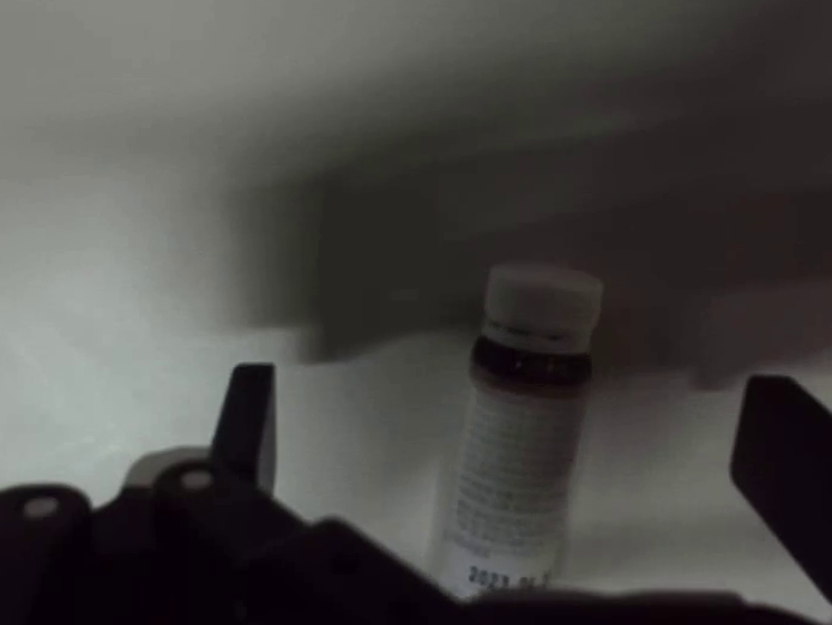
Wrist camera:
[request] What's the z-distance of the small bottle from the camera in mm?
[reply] 178 mm.
